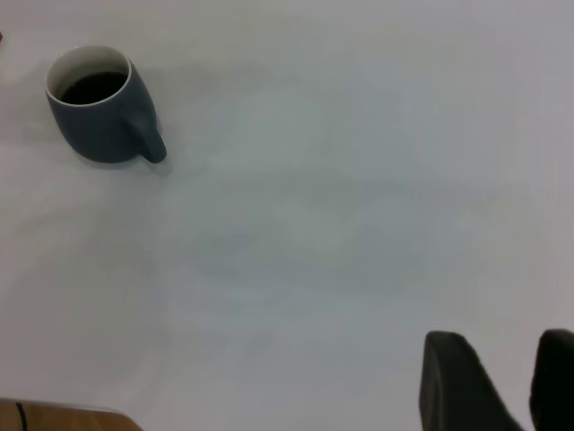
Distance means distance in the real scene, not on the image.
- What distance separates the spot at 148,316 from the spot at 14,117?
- Going straight from the spot at 148,316 to the spot at 14,117 covers 28.8 cm.
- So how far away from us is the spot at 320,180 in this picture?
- The spot at 320,180 has a depth from the camera of 56.7 cm.
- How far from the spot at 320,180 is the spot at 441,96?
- Measured in 3D, the distance from the spot at 441,96 to the spot at 320,180 is 18.0 cm.
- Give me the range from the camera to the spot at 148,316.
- The spot at 148,316 has a depth from the camera of 49.5 cm.
